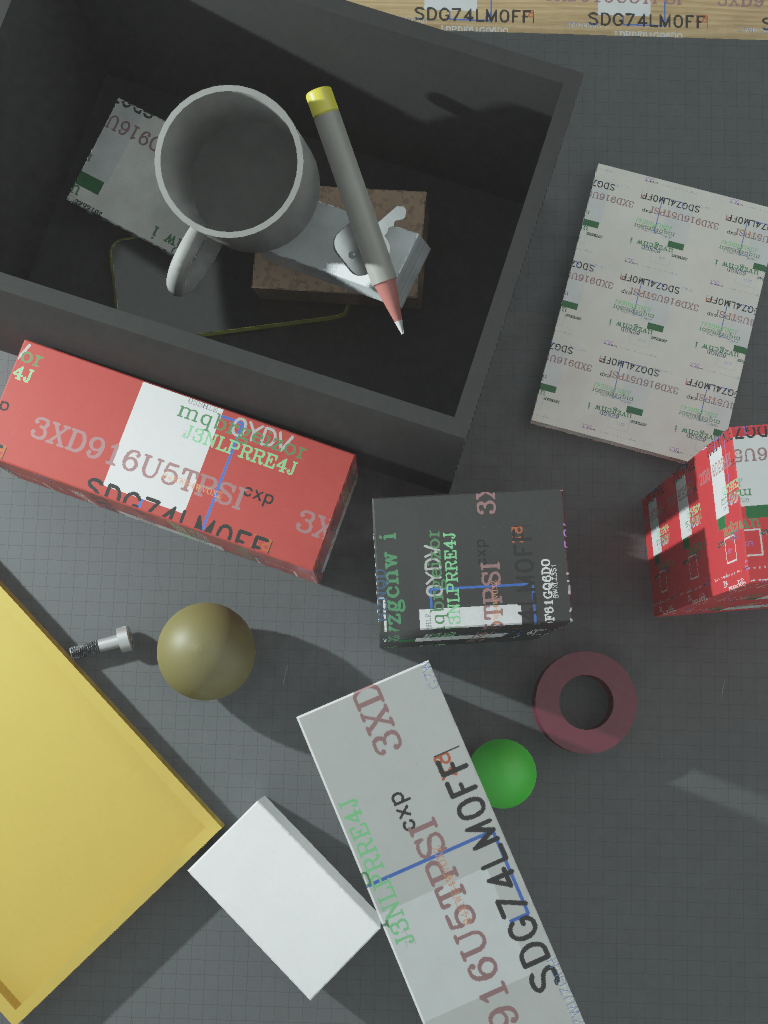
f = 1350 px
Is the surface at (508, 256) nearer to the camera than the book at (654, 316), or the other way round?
surface at (508, 256)
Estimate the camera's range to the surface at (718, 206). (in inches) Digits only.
33.4
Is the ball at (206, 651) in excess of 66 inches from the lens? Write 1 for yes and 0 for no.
0
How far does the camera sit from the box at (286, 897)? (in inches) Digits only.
29.4
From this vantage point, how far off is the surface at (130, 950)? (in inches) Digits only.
31.0
